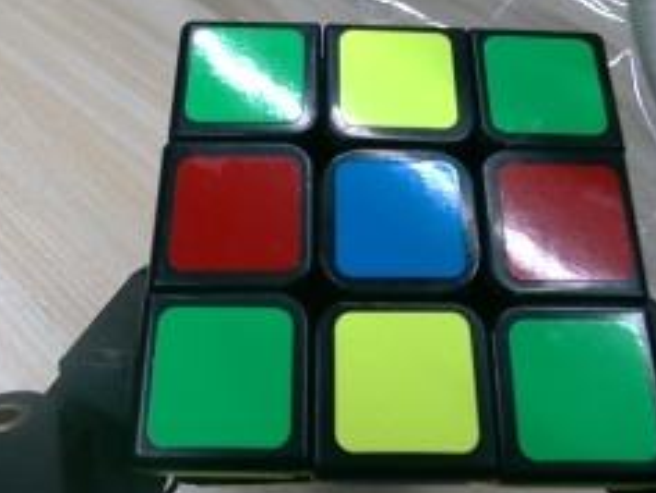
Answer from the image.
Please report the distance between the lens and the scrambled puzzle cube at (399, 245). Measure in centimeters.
Roughly 6.4 centimeters.
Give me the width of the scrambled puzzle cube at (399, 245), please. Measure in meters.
Just about 0.052 meters.
